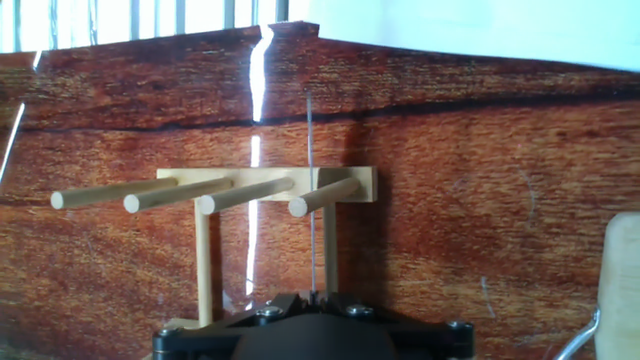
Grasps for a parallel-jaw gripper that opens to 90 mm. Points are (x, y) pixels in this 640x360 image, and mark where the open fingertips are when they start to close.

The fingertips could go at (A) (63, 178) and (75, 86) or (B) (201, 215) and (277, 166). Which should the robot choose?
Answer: B

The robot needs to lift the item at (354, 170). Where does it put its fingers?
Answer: [[192, 166], [194, 225]]

